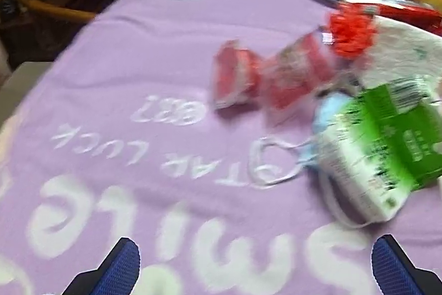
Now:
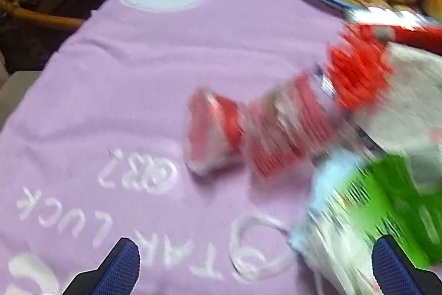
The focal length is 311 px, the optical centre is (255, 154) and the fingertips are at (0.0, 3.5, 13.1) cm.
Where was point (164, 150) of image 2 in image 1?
[192, 95]
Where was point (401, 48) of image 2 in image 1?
[385, 19]
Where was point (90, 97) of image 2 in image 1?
[124, 57]
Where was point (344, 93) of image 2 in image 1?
[341, 46]
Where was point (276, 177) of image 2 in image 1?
[289, 108]
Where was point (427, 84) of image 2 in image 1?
[406, 48]
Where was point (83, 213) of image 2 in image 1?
[119, 141]
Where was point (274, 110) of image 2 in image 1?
[285, 58]
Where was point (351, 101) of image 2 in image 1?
[346, 52]
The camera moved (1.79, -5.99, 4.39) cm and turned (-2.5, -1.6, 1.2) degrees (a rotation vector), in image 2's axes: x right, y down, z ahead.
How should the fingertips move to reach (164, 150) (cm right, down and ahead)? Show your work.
Match in image 1: (192, 95)
Lens distortion: small
With the camera's turn undone = (192, 95) rotated by (2.5, 1.6, -1.2) degrees = (199, 82)
Disparity in y = 82 - 150 = -68 px
Pixels from centre = 82 - 154 = -72 px
Depth = (focal length * move down - pixels from centre * move ahead) / disparity = (311 * (-5.99) - (-72) * 4.39) / (-68) = (-1862.89 - (-316.08)) / (-68) = -1546.81 / (-68) = 22.7 cm
Right of the camera ~ -6.8 cm
Down from the camera ~ -0.4 cm
From the fingertips = (right, down, depth) - fingertips = (-6.8, -0.4, 22.7) - (0.0, 3.5, 13.1) = (-6.8, -3.9, 9.6) cm
If I closed now, would that point be between the fingertips? no
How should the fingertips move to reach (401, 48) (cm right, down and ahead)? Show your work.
Match in image 1: (385, 19)
Lens distortion: too large to triangulate
Estimated depth ~ 18.5 cm
Right of the camera ~ 9.9 cm
Down from the camera ~ -7.2 cm
From the fingertips = (right, down, depth) - fingertips = (9.9, -7.2, 18.5) - (0.0, 3.5, 13.1) = (9.9, -10.7, 5.4) cm
If I closed now, would that point be between the fingertips? no
